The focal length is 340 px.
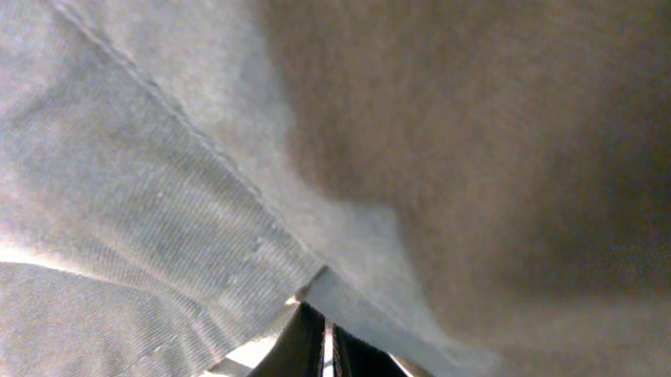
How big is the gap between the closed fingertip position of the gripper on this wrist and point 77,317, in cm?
7.8

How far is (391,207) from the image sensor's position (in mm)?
77

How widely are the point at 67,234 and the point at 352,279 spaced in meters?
0.073

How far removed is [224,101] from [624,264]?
98 millimetres

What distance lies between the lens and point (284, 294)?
0.083m

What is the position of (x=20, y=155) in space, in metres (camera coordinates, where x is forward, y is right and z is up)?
(0.083, -0.077, 0.008)

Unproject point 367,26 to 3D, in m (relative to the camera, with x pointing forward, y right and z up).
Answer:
(0.067, 0.007, 0.032)

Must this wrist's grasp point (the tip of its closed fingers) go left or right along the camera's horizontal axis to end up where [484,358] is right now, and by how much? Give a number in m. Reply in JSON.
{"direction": "right", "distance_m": 0.039}

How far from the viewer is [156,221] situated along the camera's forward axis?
0.269 ft

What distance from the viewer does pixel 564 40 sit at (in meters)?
0.064

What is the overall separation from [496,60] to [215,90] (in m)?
0.060

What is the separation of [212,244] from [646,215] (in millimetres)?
98

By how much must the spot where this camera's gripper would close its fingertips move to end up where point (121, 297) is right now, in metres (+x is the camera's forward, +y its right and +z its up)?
(0.005, -0.062, 0.002)

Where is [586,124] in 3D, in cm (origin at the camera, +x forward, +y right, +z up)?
(6.9, 5.2, 1.3)

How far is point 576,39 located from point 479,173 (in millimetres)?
31

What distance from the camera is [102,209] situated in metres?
0.083

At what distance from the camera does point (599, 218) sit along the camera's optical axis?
0.075 m

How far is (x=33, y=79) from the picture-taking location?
0.263 feet

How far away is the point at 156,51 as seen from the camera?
7.6 cm

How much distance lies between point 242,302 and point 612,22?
97mm

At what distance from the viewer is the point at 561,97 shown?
0.068m
